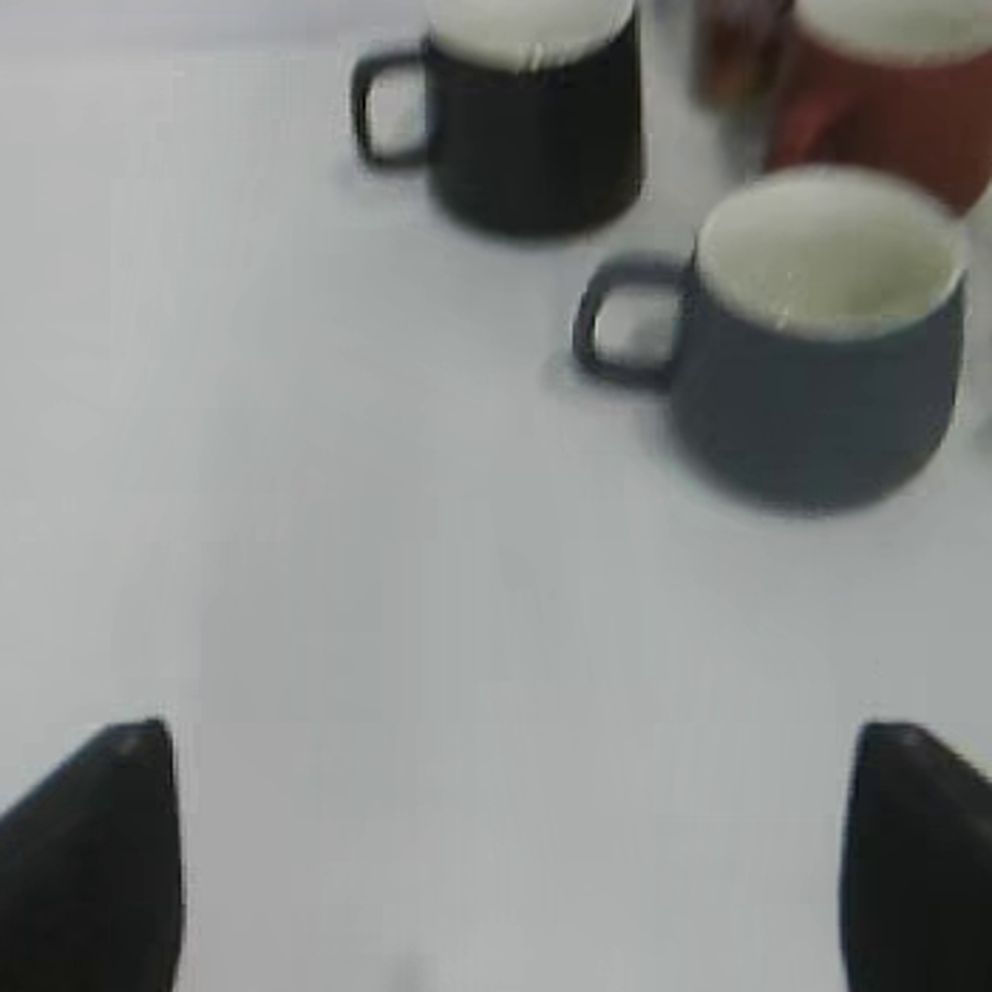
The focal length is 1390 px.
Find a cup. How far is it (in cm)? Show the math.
Pixel: (809, 338)
Edge pixels: (689, 452), (911, 191)
Apparent span = √((911 - 689)² + (452 - 191)²) = 343 px
Actual span ≈ 10.5 cm
Depth = focal length · actual span / apparent span = 1390 · 10.5 / 343 = 42.6 cm
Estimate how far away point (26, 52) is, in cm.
68.0
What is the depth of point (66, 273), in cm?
55.7
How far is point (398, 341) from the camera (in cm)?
51.7
